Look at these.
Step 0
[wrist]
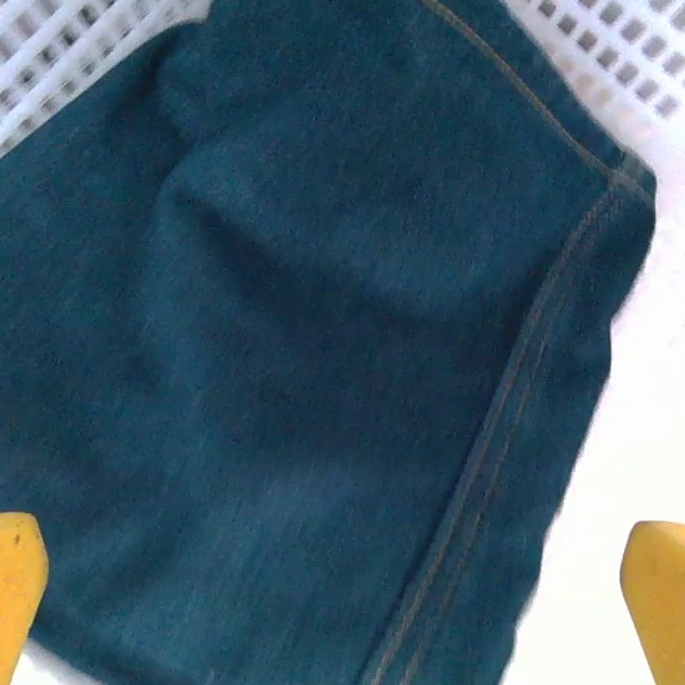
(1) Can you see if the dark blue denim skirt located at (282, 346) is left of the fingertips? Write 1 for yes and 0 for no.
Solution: 1
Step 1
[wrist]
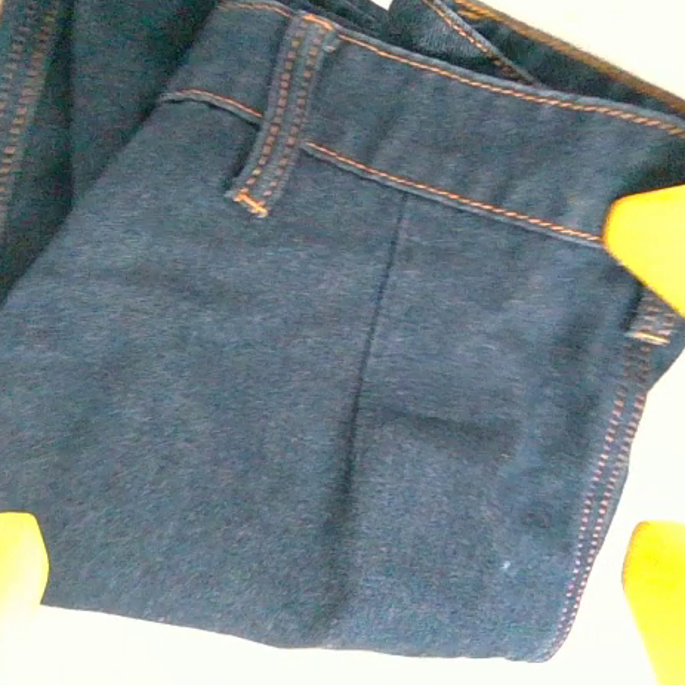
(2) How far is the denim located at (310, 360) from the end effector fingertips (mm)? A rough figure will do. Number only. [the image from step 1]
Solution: 92
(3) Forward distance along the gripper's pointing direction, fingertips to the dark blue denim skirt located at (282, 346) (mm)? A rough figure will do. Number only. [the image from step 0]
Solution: 106
